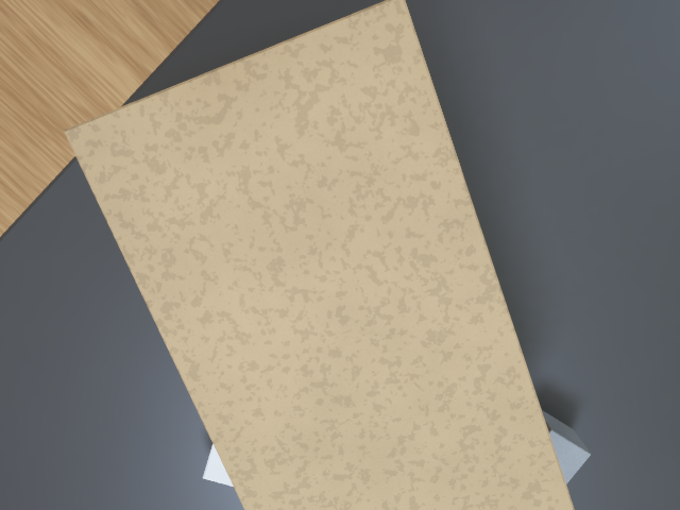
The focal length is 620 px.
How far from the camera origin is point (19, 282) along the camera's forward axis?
30.7 centimetres

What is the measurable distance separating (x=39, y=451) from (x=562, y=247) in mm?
289

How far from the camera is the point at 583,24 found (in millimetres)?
281

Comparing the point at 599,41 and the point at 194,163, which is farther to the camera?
the point at 599,41

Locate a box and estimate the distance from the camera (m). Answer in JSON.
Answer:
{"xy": [326, 277], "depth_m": 0.227}

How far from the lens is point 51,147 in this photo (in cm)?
102.0

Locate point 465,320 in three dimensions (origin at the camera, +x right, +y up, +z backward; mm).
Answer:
(47, -24, -231)

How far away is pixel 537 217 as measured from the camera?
0.302 meters

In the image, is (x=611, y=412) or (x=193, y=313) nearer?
(x=193, y=313)

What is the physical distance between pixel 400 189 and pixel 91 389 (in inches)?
7.97

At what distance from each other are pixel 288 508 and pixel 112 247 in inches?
5.86

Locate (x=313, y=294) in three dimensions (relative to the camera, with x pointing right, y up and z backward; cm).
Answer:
(-1.0, -1.5, -22.8)

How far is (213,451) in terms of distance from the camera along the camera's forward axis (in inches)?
12.08

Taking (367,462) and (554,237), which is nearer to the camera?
(367,462)

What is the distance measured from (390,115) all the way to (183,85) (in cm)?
7.1

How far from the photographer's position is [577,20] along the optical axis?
281 mm

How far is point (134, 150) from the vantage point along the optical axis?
215mm

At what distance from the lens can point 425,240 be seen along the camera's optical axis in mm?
224
